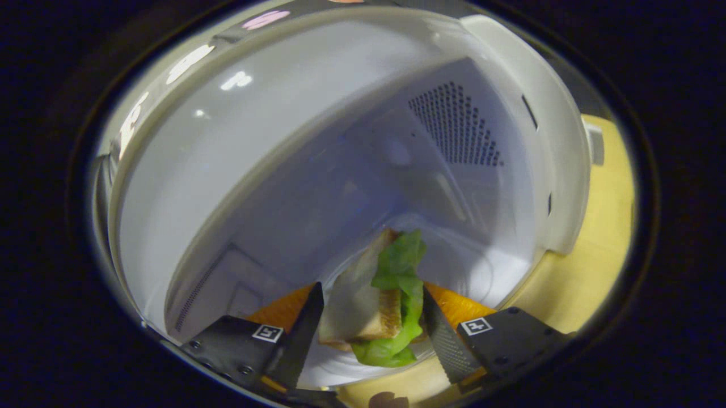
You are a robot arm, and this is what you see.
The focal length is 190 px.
Can you tell how far the point at [307, 244] is from the camera? Use a full sentence.

The range from the camera to the point at [307, 244] is 28.0 cm.

Give the range difference of the point at [340, 179] relative to the point at [470, 264]. Use a full sentence.

The depth of the point at [340, 179] minus the depth of the point at [470, 264] comes out to 12.0 cm.

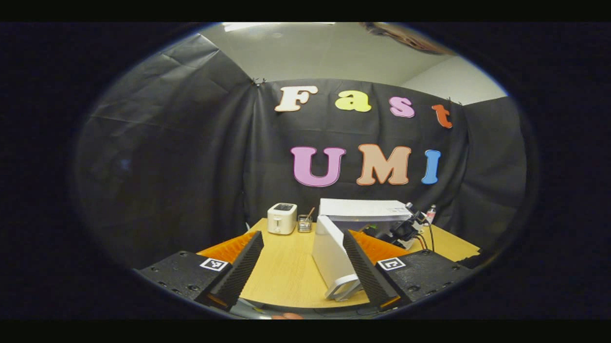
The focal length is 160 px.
Can you tell how far the point at [391, 263] is from the camera? Use a full sentence.

The range from the camera to the point at [391, 263] is 6.8 cm.

Give the range difference of the small jar @ [304, 223] relative to the wooden table @ [284, 267]. Use a full sentence.

The depth of the small jar @ [304, 223] minus the depth of the wooden table @ [284, 267] comes out to 38.9 cm.

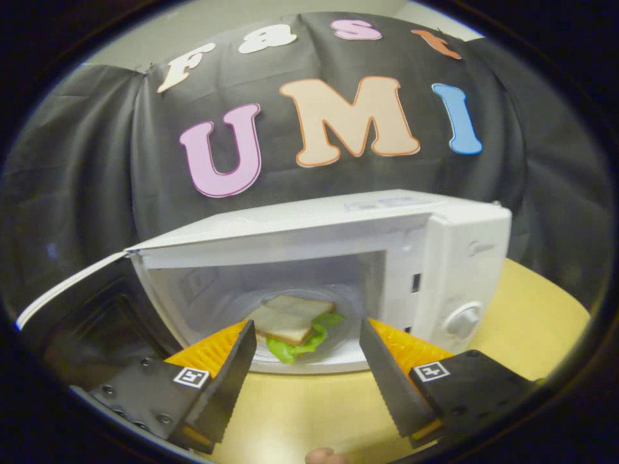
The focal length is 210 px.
Can you tell how far the open microwave @ [458, 251] is from the camera? Use a full sentence.

The range from the camera to the open microwave @ [458, 251] is 14.8 cm.

Give the range difference of the sandwich @ [293, 319] relative to the point at [438, 231]. Use a full sentence.

The depth of the sandwich @ [293, 319] minus the depth of the point at [438, 231] comes out to 16.1 cm.

